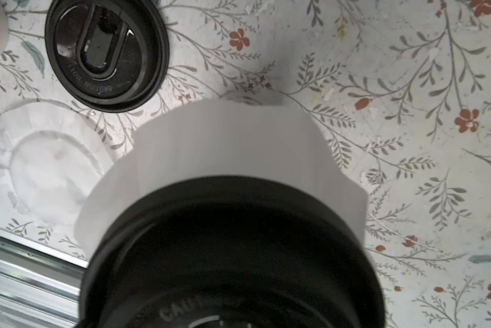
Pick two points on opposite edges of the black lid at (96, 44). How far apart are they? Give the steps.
True size ≈ 8.4 cm
Endpoints: (47, 52), (167, 35)
Size in the image = √((167 − 47)² + (52 − 35)²) = 121 px
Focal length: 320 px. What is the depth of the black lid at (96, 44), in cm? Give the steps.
Depth = focal length × true size ÷ size in the image = 320 × 8.4 ÷ 121 = 22.2 cm
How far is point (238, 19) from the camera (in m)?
0.23
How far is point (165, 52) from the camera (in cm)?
23.2
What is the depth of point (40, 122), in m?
0.26
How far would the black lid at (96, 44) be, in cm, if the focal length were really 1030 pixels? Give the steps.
Depth = focal length × true size ÷ size in the image = 1030 × 8.4 ÷ 121 = 71.5 cm
